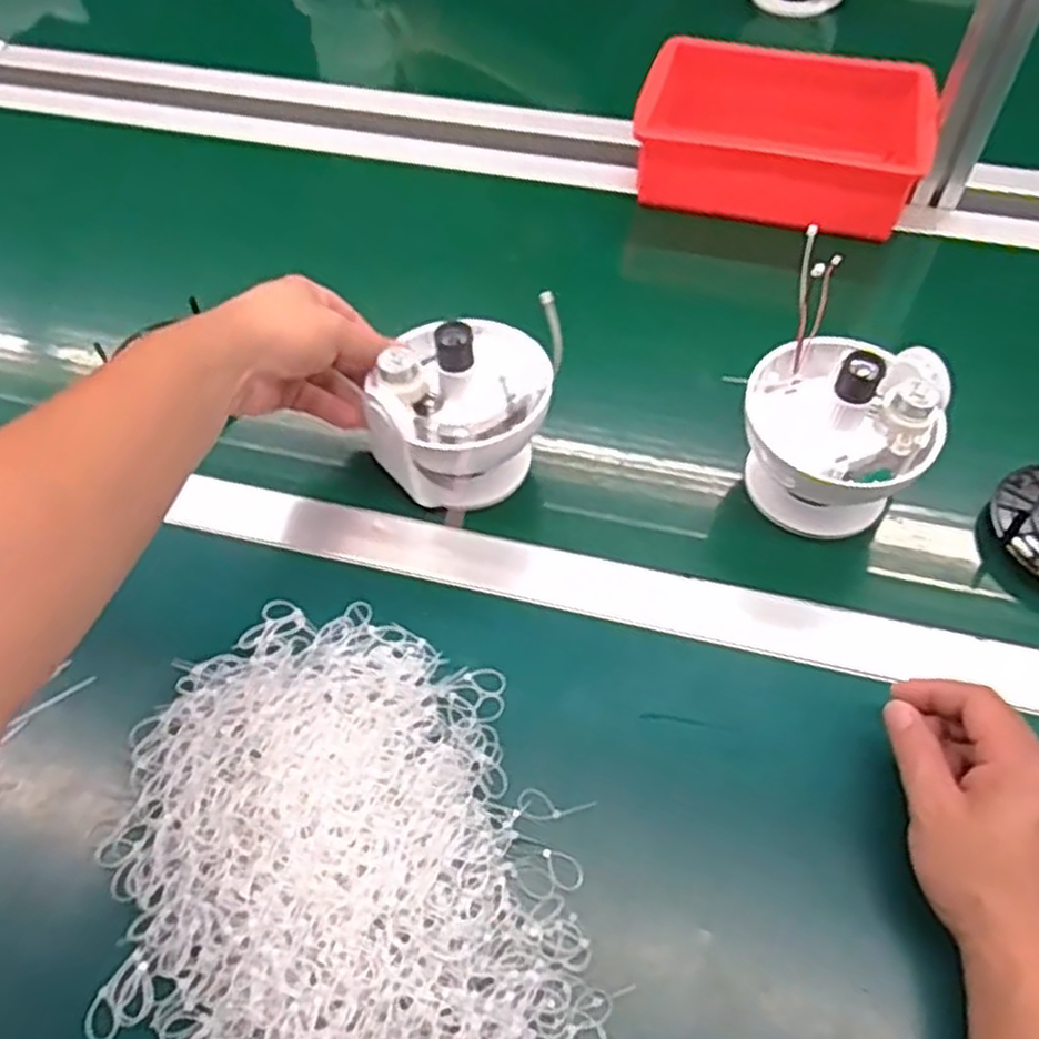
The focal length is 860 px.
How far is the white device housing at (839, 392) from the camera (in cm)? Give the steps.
Opposite edges: (814, 226), (814, 539)
True size ~ 20.2 cm
Size in the image = 539 - 226 = 313 px
Depth = focal length * true size / size in the image = 860 * 20.2 / 313 = 55.5 cm
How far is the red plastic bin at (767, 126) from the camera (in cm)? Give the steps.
Opposite edges: (632, 117), (935, 153)
True size ~ 27.2 cm
Size in the image = sqrt((935 - 632)**2 + (153 - 117)**2) = 305 px
Depth = focal length * true size / size in the image = 860 * 27.2 / 305 = 76.7 cm
